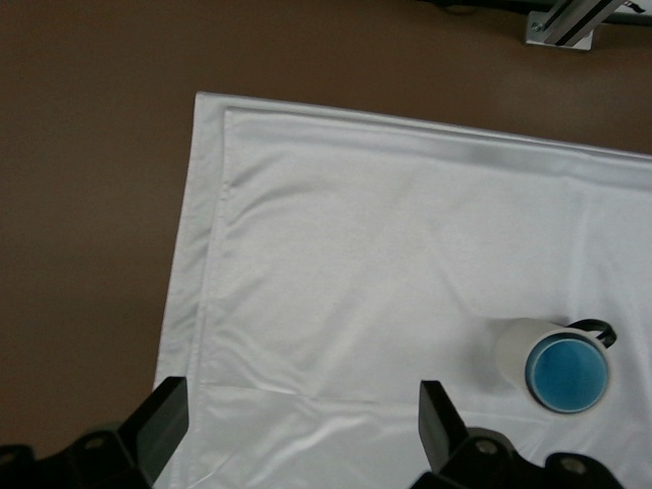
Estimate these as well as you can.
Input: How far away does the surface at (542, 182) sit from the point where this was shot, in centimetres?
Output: 48.7 cm
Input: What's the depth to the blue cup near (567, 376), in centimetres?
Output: 41.2 cm
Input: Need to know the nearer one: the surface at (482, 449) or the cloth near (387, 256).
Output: the surface at (482, 449)
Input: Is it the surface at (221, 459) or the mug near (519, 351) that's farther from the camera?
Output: the surface at (221, 459)
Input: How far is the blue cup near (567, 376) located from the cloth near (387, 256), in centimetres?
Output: 23.3 cm
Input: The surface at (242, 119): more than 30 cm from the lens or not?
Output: yes
